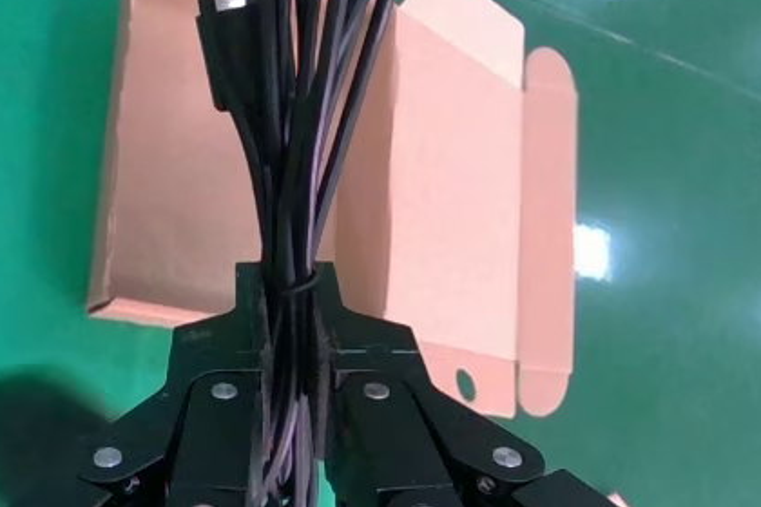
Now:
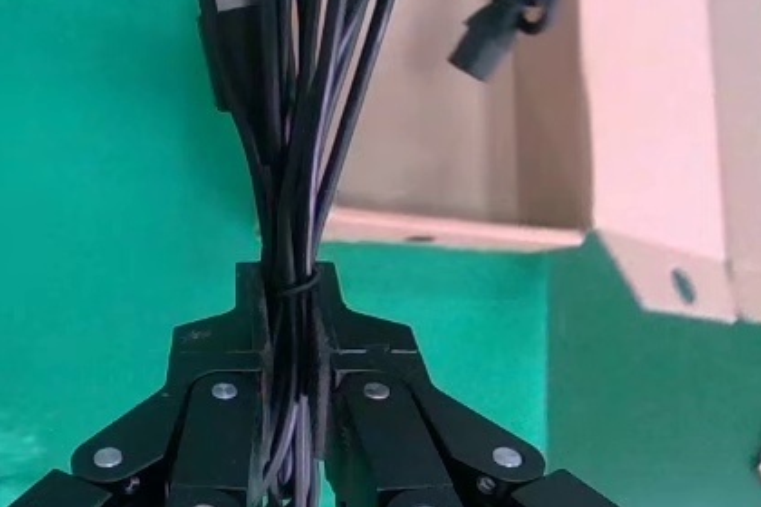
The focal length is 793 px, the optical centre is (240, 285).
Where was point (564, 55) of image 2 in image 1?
[377, 175]
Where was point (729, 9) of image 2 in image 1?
[536, 139]
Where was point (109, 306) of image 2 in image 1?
out of view
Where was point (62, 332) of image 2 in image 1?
out of view
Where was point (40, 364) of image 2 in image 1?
out of view
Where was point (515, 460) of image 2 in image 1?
on the gripper
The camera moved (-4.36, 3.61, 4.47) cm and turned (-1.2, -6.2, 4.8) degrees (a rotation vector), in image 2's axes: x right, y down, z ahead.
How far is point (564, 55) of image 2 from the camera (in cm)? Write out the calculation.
In image 1: (377, 175)
Lens distortion: small
Corrected for the turn = (377, 175) rotated by (1.2, 6.2, -4.8) degrees = (457, 140)
Shift in x = 457 − 564 = -107 px
Pixels from centre = 457 − 240 = 217 px
Depth = (focal length × move right − pixels from centre × move ahead) / shift = (793 × (-4.36) − 217 × 4.47) / (-107) = (-3457.48 − 969.99) / (-107) = -4427.47 / (-107) = 41.4 cm
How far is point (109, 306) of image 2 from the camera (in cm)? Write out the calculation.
In image 1: out of view, so can't triangulate
Depth by eye ≈ 35.3 cm
